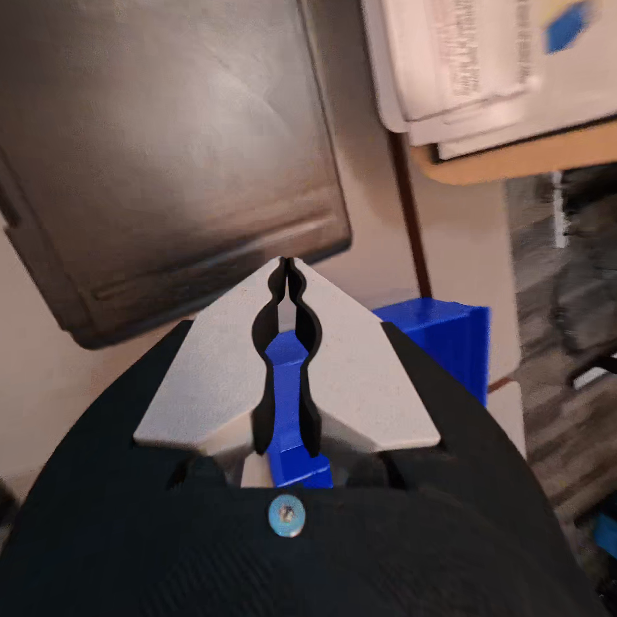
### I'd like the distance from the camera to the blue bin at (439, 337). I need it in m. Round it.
0.51

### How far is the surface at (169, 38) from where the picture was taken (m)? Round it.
0.13

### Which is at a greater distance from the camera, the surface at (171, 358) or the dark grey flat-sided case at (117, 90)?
dark grey flat-sided case at (117, 90)

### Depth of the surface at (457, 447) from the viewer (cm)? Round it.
7

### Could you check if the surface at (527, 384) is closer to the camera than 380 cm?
Yes

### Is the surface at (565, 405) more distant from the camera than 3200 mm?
No

